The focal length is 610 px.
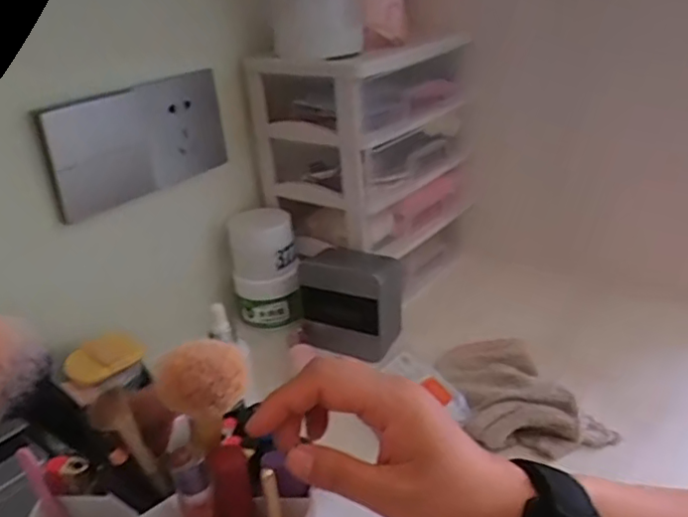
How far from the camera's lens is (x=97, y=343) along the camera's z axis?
0.47 meters

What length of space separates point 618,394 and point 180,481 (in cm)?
38.5

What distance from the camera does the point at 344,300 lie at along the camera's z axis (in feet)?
1.79

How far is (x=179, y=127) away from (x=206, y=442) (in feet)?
1.09

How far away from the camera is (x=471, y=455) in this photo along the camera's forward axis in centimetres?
29.1

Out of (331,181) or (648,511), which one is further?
(331,181)

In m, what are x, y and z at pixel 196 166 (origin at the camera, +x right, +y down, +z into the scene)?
(-0.135, -0.084, 0.555)

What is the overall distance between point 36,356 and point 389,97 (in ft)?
1.32

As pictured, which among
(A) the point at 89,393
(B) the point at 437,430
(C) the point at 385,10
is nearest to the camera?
(B) the point at 437,430

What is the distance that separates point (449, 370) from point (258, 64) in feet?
1.06

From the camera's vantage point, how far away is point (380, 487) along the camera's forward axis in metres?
0.28

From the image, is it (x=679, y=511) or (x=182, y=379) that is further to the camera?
(x=679, y=511)

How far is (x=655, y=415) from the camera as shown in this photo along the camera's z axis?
1.636ft

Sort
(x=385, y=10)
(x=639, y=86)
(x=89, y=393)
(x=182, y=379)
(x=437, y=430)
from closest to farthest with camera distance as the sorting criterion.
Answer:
(x=182, y=379) < (x=437, y=430) < (x=89, y=393) < (x=639, y=86) < (x=385, y=10)

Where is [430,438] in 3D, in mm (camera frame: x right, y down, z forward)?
(40, 83, 282)

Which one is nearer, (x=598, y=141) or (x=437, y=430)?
(x=437, y=430)

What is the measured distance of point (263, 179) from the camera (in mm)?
619

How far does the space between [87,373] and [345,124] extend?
0.29m

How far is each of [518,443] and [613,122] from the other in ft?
1.05

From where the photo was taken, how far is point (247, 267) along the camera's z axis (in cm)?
59.5

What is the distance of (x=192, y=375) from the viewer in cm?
24.0

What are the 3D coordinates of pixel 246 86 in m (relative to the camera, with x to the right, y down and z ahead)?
(-0.092, -0.162, 0.579)

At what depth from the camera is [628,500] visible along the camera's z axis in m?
0.31
